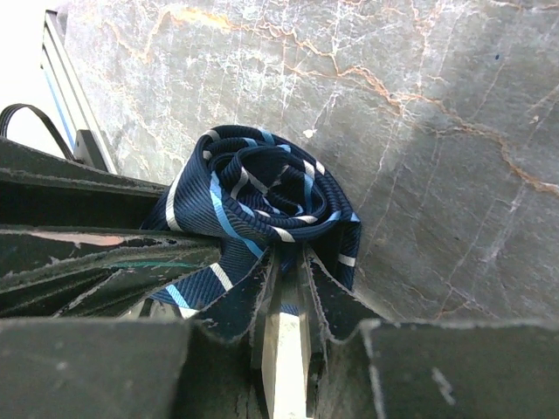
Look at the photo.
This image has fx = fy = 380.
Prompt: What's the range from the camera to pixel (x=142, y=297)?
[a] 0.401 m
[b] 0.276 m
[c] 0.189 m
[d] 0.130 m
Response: [d]

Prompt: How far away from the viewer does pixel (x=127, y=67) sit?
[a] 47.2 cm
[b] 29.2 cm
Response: [b]

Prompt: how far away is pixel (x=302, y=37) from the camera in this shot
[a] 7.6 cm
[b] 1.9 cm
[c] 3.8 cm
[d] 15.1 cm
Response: [d]

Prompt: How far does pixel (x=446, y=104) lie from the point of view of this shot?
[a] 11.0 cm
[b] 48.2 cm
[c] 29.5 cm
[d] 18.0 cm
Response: [a]

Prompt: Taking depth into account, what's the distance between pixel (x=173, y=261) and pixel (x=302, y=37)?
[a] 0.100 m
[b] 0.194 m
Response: [a]

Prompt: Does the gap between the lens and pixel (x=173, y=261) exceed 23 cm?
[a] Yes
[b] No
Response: [b]

